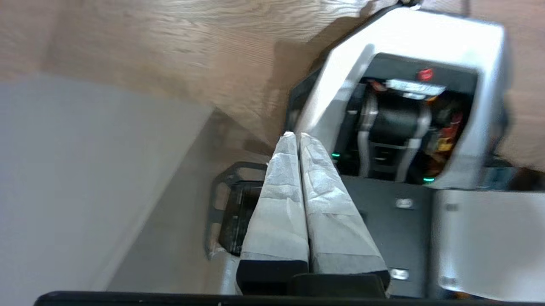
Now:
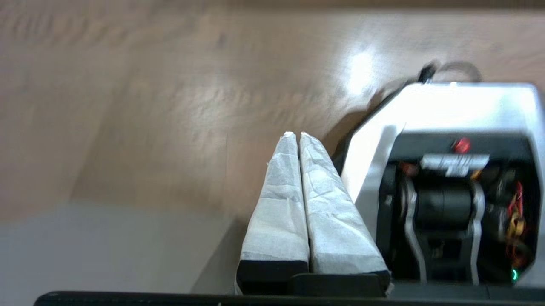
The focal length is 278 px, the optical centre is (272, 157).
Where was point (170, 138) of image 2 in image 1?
[149, 17]
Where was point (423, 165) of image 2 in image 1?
[389, 85]
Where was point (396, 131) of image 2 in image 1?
[374, 51]
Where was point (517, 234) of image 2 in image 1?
[441, 151]
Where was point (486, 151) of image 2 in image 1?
[443, 82]
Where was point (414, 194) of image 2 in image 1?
[376, 109]
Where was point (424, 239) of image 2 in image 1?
[372, 146]
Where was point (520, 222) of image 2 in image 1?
[449, 143]
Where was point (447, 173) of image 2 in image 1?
[407, 95]
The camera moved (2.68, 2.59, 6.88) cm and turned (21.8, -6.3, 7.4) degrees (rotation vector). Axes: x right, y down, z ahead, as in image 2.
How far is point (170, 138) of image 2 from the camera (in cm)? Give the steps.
Same point in image 1: (149, 17)
Lens distortion: small
With the camera's turn undone = (149, 17) rotated by (-21.8, 6.3, -7.4) degrees = (185, 148)
Disparity in x = 185 - 170 = 15 px
Pixels from centre = 185 - 272 = -87 px
Depth = (focal length · move right - pixels from centre · move ahead) / disparity = (278 · 2.68 - (-87) · 6.88) / 15 = (745.04 - (-598.56)) / 15 = 1343.6 / 15 = 89.6 cm
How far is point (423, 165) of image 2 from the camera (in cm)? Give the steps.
Same point in image 1: (389, 85)
Lens distortion: small
With the camera's turn undone = (389, 85) rotated by (-21.8, 6.3, -7.4) degrees = (418, 175)
Disparity in y = 175 - 165 = 10 px
Pixels from centre = 175 - 157 = 18 px
Depth = (focal length · move down - pixels from centre · move ahead) / disparity = (278 · 2.59 - 18 · 6.88) / 10 = (720.02 - 123.84) / 10 = 596.18 / 10 = 59.6 cm
